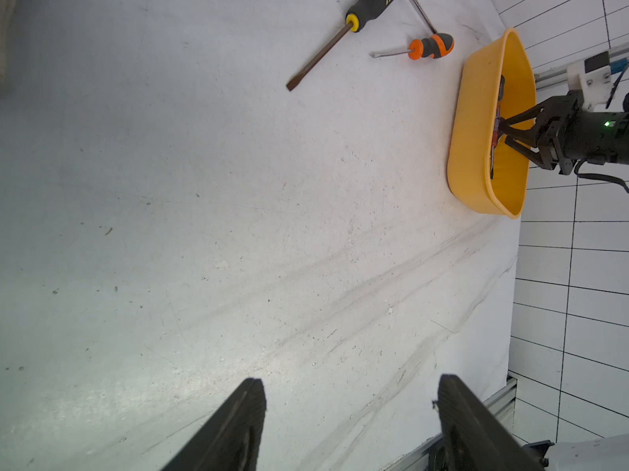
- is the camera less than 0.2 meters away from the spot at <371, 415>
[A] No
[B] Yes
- A
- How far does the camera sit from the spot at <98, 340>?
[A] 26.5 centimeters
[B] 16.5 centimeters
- B
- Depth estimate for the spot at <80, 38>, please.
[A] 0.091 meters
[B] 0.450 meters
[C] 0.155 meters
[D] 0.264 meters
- C
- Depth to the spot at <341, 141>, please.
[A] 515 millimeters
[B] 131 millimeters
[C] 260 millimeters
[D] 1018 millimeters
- C
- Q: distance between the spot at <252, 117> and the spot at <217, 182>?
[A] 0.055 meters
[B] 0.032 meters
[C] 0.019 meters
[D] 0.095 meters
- A
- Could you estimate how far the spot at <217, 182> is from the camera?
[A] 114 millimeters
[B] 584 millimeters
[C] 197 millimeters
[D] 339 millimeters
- C
